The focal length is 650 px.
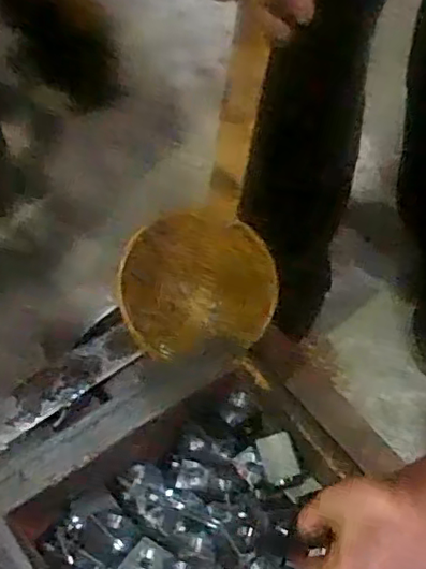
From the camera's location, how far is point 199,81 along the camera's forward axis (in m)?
1.220

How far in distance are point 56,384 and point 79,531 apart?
211 millimetres

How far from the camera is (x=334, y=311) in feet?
2.963

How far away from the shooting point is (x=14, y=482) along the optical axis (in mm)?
460

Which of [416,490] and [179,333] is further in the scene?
[179,333]

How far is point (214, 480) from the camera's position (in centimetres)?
52.1

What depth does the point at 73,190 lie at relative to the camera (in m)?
1.040

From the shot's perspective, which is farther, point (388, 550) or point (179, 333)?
point (179, 333)

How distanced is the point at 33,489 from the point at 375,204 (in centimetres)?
68.4

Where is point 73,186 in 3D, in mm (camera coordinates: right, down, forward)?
(-215, -144, 1044)

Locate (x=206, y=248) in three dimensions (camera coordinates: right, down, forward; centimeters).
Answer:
(-0.6, -3.0, 62.1)

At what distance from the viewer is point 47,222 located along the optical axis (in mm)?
994

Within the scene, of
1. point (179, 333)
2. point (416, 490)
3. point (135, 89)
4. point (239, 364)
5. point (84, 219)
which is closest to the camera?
point (416, 490)

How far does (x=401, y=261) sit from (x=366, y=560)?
24.44 inches

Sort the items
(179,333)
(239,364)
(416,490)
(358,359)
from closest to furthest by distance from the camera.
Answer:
(416,490)
(239,364)
(179,333)
(358,359)

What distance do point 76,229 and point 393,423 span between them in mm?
541

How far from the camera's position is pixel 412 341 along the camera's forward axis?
890 mm

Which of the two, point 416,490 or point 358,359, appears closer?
point 416,490

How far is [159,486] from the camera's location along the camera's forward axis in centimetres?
51.2

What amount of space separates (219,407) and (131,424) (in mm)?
84

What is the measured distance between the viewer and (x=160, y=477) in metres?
0.513

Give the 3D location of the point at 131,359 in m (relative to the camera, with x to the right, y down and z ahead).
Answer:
(-0.086, 0.081, 0.686)

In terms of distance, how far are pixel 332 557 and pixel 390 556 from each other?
0.036 meters
